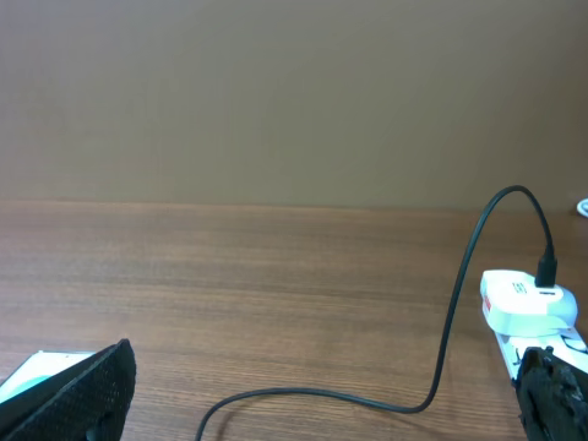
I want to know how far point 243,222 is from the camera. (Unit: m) 0.605 meters, roughly.
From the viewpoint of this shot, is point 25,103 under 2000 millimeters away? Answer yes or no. yes
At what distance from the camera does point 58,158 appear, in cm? Maybe 69.4 centimeters.
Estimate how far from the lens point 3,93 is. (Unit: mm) The depth is 658 millimeters.
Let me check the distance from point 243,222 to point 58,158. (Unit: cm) The distance is about 34.6 centimeters.
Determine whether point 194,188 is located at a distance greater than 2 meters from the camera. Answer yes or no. no
